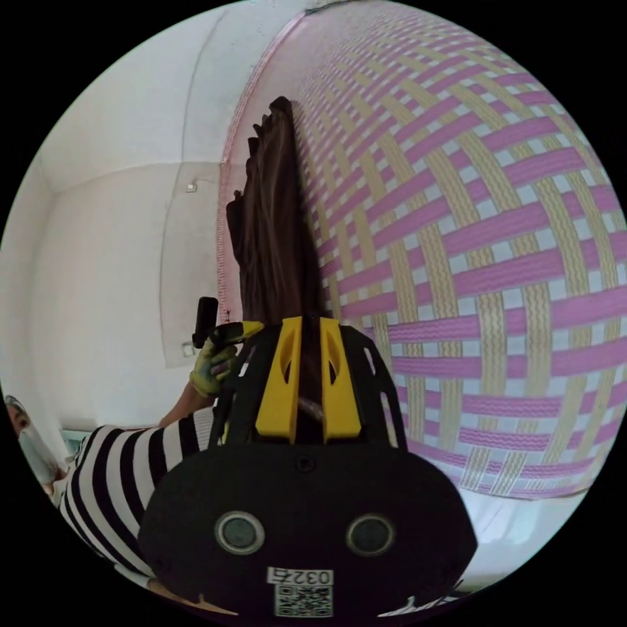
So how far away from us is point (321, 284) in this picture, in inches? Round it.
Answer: The camera is 9 inches from point (321, 284).
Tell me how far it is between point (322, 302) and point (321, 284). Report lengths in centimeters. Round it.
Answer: About 2 centimeters.
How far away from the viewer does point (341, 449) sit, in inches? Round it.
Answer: Looks like 2 inches.
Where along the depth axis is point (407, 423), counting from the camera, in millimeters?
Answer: Maybe 145 millimeters.
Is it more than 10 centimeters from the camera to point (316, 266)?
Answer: yes
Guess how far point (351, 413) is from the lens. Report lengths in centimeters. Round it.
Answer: Depth: 6 centimeters.
